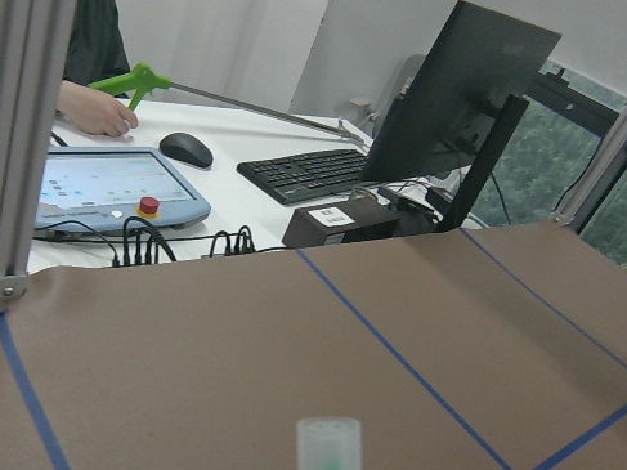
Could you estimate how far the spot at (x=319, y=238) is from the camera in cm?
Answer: around 98.4 centimeters
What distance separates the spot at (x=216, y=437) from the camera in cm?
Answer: around 49.8 centimeters
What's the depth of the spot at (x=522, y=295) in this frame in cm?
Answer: around 96.7 centimeters
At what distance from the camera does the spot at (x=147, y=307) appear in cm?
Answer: around 60.3 centimeters
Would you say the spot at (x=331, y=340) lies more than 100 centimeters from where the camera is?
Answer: no
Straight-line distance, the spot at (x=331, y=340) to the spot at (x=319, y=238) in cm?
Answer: around 33.0 centimeters
